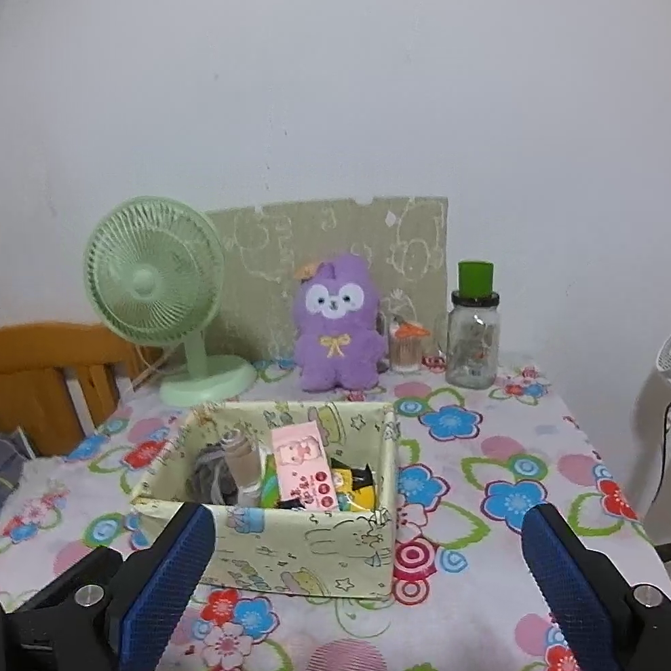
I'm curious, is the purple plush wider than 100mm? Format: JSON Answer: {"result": true}
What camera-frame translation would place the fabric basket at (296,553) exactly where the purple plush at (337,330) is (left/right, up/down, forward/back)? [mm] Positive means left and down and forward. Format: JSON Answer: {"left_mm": -6, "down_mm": -208, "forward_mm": 344}
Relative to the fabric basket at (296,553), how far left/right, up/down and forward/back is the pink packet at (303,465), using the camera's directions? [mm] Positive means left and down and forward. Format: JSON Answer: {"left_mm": -1, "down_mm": -58, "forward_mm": 38}
